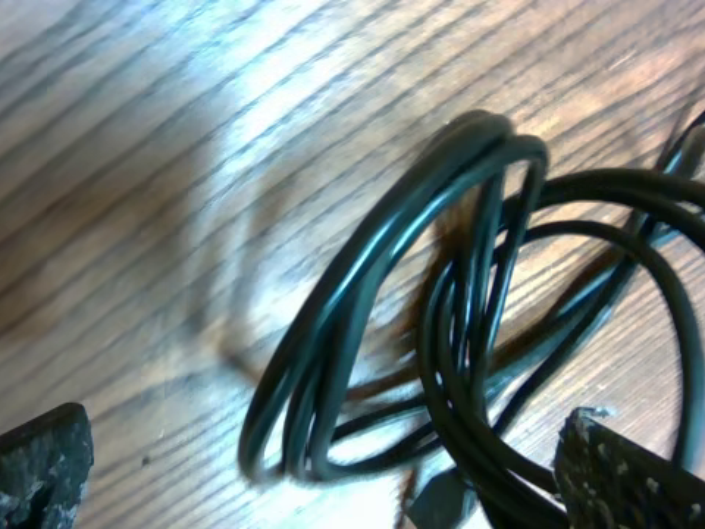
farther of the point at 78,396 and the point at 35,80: The point at 78,396
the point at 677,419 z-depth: 9 inches
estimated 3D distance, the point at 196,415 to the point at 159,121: 3 inches
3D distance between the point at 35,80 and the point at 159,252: 2 inches
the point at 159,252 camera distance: 5 inches
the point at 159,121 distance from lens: 4 inches
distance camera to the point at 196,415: 5 inches
